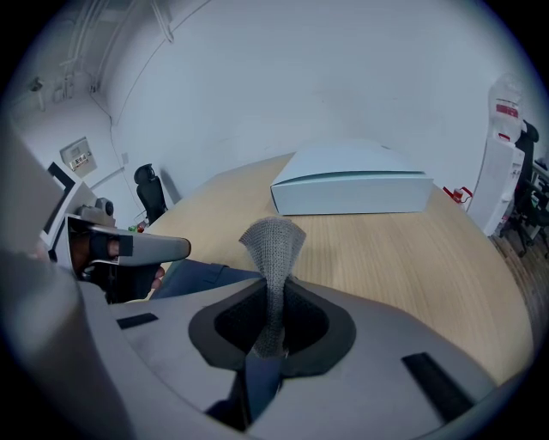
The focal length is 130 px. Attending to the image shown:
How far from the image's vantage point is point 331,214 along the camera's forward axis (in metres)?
0.20

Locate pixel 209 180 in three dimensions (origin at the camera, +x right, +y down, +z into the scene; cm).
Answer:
(-45.6, -23.7, 82.3)

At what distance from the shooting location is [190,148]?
0.94 metres

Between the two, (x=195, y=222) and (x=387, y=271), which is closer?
(x=387, y=271)

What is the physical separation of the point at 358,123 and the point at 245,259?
859mm

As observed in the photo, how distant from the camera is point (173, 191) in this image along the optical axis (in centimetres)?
133.6

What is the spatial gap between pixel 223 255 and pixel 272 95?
863 millimetres

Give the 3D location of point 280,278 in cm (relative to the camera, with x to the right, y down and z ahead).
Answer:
(0.4, 4.9, 9.4)

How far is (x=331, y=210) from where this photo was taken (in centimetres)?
18.8

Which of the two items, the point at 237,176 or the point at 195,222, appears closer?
the point at 195,222

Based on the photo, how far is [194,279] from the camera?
0.466 feet

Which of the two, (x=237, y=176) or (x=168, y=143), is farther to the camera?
(x=168, y=143)

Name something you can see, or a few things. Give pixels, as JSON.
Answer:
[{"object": "grey mesh cloth", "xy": [273, 248]}]

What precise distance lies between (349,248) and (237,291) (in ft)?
0.43

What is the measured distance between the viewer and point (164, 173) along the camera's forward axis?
1207 mm

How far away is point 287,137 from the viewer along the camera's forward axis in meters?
0.73

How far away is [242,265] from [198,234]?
17.5cm

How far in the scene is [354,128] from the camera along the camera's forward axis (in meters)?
0.59
